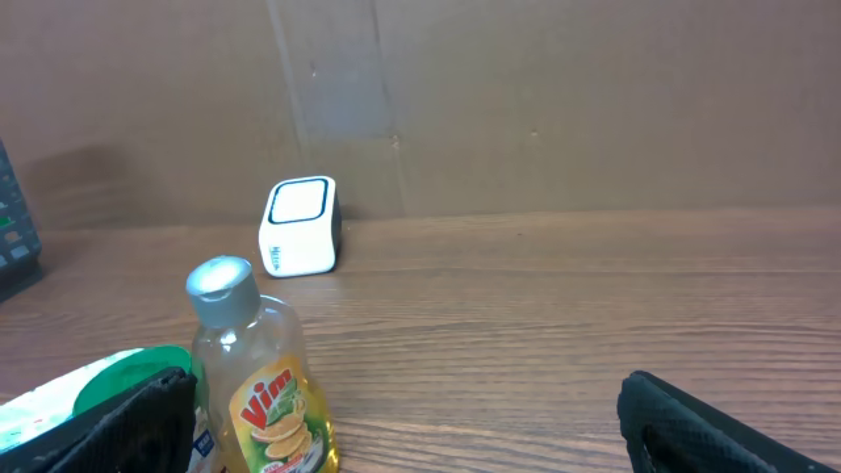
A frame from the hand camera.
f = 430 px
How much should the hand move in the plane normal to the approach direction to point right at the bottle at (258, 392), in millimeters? 83 millimeters left; 95 millimeters down.
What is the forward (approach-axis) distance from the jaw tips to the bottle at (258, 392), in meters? 0.094 meters.
